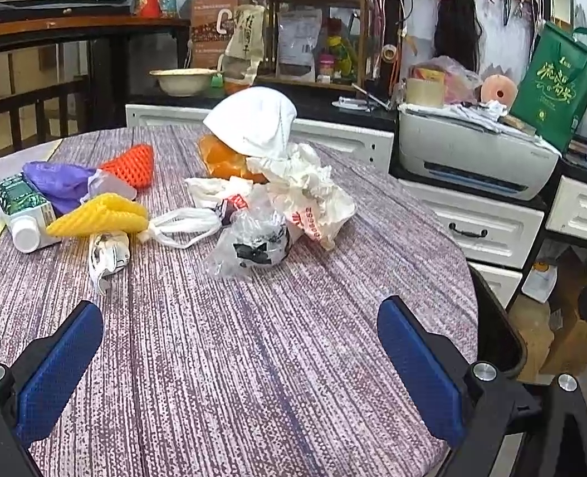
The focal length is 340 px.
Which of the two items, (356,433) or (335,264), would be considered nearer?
(356,433)

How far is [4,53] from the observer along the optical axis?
0.837 meters

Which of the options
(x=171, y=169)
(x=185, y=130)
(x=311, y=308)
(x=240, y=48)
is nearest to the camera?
(x=311, y=308)

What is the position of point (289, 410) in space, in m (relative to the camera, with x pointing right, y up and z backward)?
(0.001, -0.099, -0.181)

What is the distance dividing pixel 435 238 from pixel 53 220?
39.8 cm

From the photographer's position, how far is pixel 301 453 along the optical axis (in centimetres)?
15.7

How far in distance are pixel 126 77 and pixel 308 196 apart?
4.725ft

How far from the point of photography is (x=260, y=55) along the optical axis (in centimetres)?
79.0

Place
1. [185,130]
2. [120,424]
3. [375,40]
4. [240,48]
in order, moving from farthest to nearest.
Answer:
[375,40] > [240,48] > [185,130] > [120,424]

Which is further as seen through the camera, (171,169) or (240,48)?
(240,48)

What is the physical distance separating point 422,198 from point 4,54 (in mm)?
1580

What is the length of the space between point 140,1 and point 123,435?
1.235 meters

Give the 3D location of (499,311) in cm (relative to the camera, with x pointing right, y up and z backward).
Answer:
(35.9, -13.2, -50.6)

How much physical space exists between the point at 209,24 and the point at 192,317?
1.087 metres

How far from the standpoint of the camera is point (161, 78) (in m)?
0.825

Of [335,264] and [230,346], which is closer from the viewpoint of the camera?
[230,346]

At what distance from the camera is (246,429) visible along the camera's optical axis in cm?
16.6

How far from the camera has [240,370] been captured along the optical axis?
0.660 ft

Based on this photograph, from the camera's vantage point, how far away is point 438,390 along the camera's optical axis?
0.077 metres

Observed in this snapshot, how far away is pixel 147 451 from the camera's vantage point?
0.467 feet

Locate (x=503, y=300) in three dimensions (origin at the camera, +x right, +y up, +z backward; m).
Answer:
(0.614, -0.190, -0.849)

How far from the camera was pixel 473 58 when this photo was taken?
0.875 m

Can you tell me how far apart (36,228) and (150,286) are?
0.125m
